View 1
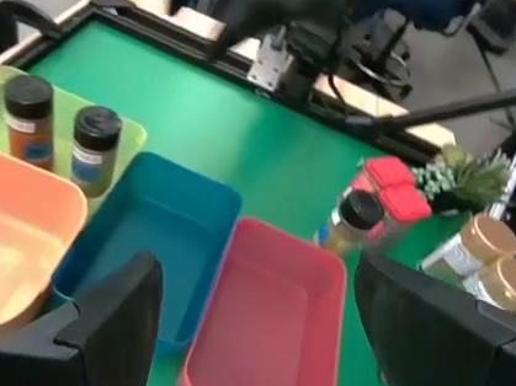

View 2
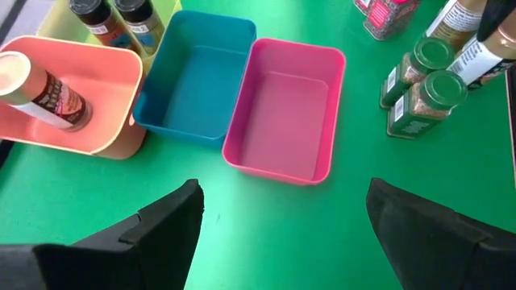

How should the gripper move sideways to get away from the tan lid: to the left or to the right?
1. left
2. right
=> 2
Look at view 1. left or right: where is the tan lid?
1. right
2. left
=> 1
